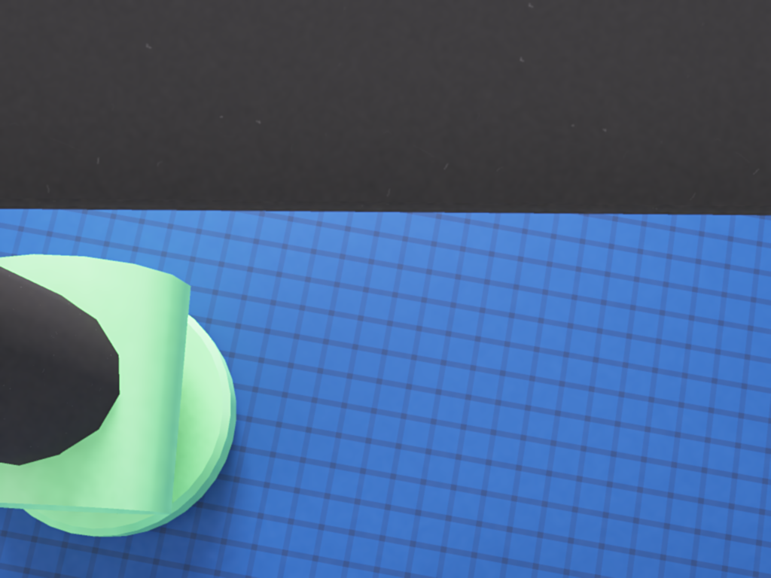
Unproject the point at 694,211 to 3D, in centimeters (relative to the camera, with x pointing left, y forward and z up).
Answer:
(-5.7, 20.7, 1.4)

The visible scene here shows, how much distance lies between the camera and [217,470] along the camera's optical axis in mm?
657

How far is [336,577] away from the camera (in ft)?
2.156

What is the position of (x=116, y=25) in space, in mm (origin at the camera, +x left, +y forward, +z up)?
(36, 149, 35)

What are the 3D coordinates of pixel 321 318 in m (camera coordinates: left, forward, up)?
(0.039, 0.692, -0.018)

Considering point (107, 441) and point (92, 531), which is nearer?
point (107, 441)

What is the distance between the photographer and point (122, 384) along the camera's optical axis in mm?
539

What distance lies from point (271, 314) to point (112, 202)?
513 mm

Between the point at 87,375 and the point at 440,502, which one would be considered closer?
the point at 87,375

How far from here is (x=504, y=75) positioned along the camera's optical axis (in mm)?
163

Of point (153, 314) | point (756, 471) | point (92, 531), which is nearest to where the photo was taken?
point (153, 314)

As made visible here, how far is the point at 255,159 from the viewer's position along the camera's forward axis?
16.9 centimetres

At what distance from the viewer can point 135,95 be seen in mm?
156

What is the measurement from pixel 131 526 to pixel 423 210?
0.479 m

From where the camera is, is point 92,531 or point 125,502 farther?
point 92,531

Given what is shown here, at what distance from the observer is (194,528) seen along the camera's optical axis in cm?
66.3

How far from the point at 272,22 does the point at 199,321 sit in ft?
1.806

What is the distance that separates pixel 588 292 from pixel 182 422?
0.259 meters

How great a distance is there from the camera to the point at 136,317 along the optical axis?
550 mm

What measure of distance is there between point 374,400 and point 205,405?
103 mm

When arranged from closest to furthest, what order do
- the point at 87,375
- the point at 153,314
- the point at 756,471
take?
the point at 87,375 → the point at 153,314 → the point at 756,471

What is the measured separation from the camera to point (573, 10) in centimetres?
15.9

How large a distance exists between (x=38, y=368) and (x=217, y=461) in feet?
0.649
